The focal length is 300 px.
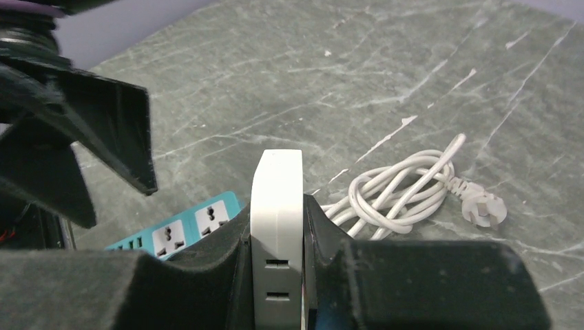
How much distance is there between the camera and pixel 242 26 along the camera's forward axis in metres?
0.556

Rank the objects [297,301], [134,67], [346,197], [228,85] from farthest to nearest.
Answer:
1. [134,67]
2. [228,85]
3. [346,197]
4. [297,301]

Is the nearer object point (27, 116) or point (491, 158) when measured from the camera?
point (27, 116)

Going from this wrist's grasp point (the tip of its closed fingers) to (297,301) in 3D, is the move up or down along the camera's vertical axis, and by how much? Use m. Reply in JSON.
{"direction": "down", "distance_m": 0.028}

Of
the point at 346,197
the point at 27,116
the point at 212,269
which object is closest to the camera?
the point at 212,269

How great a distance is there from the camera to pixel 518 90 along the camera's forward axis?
1.204 ft

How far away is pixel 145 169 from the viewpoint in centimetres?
22.6

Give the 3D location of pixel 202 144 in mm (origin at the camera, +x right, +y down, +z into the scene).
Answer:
(-131, -26, 415)

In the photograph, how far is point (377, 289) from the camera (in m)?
0.036

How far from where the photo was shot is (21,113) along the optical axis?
0.591 feet

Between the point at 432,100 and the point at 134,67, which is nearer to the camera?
the point at 432,100

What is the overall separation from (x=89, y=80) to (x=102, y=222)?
0.246 meters

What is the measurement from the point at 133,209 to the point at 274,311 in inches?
13.46

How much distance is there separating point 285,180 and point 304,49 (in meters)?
0.429

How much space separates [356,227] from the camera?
281 mm

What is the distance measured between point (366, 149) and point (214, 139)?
20.7 centimetres

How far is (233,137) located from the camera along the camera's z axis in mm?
412

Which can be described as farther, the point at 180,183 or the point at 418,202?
the point at 180,183

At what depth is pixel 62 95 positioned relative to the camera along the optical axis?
185 mm

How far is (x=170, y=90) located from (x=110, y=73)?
16.1 centimetres

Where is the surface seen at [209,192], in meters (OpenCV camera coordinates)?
(-0.109, 0.035, 0.370)

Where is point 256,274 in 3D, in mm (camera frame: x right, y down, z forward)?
(-14, 37, 99)

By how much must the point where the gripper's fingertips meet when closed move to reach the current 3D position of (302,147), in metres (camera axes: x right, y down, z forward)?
(0.012, -0.039, 0.232)

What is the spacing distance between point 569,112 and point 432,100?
0.480 feet

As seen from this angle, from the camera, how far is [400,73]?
0.418 m

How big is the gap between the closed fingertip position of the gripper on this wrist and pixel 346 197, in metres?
0.169

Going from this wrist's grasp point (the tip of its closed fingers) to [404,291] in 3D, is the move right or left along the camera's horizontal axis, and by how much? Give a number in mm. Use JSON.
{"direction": "right", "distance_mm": 17}
